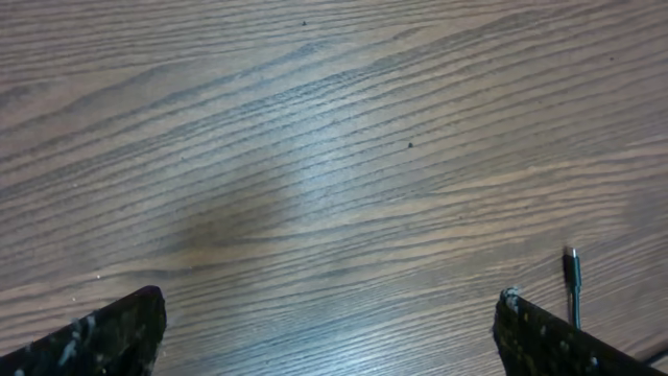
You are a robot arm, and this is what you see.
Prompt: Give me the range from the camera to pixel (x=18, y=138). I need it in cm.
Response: 20.2cm.

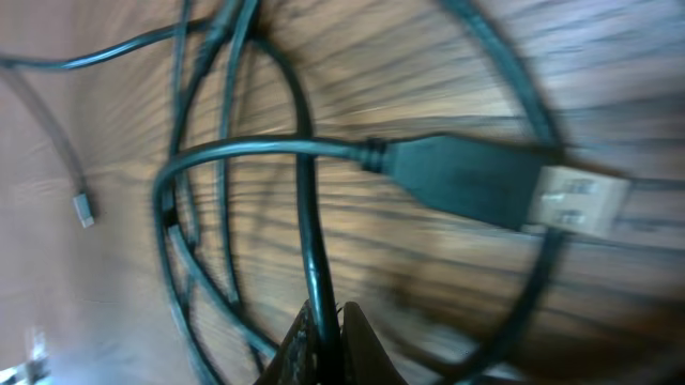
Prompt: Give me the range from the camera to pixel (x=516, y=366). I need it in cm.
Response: 8.3cm.

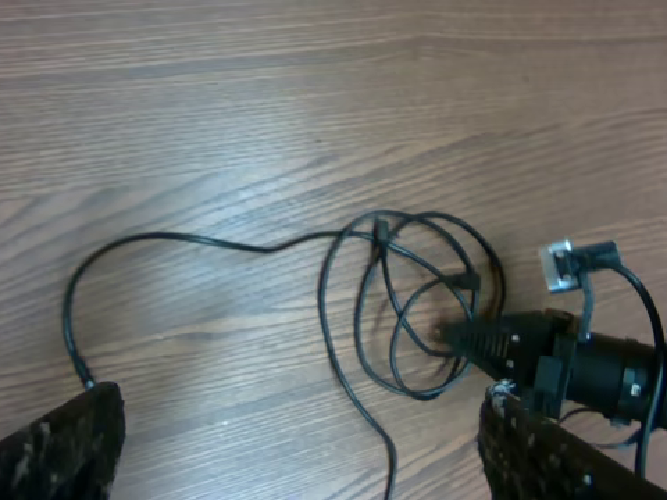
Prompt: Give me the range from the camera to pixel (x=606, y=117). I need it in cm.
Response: 51.6cm.

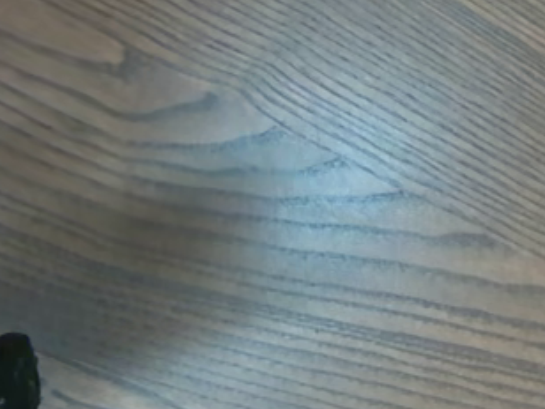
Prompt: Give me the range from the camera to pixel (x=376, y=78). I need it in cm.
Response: 25.0cm.

